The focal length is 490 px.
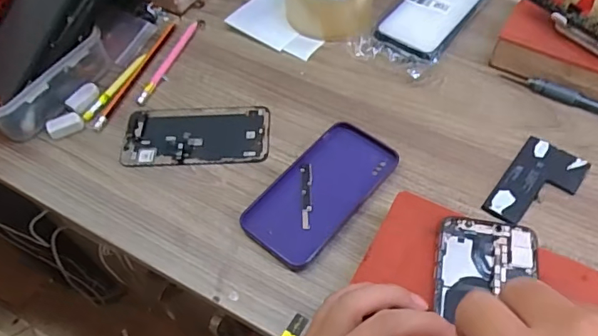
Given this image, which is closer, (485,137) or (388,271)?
(388,271)

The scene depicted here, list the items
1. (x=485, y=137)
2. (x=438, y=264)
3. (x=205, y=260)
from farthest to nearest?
1. (x=485, y=137)
2. (x=205, y=260)
3. (x=438, y=264)

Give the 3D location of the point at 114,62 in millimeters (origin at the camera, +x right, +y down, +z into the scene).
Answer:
(-199, -113, 540)

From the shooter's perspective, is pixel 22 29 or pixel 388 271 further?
pixel 22 29

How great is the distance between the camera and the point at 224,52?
0.536 meters

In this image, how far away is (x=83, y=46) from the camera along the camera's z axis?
0.491m

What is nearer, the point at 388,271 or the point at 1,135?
the point at 388,271

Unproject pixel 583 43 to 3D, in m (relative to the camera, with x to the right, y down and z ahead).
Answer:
(0.264, -0.115, 0.446)

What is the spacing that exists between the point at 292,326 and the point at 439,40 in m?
0.331

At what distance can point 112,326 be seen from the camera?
107.4 centimetres

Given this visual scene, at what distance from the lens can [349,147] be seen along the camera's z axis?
17.55 inches

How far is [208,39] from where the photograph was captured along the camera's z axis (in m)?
0.549

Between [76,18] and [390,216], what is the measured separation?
343 mm

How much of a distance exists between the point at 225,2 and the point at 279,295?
363 mm

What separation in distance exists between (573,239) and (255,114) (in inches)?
12.00

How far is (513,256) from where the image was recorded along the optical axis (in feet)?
1.096

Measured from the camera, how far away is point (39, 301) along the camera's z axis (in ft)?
3.752

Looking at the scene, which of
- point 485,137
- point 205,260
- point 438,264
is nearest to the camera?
point 438,264

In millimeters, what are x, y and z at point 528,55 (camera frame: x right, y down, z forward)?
(222, -108, 467)

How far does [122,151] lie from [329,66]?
0.735 ft

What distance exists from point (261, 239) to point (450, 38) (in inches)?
11.75

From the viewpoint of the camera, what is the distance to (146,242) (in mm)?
403

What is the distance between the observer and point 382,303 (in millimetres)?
300
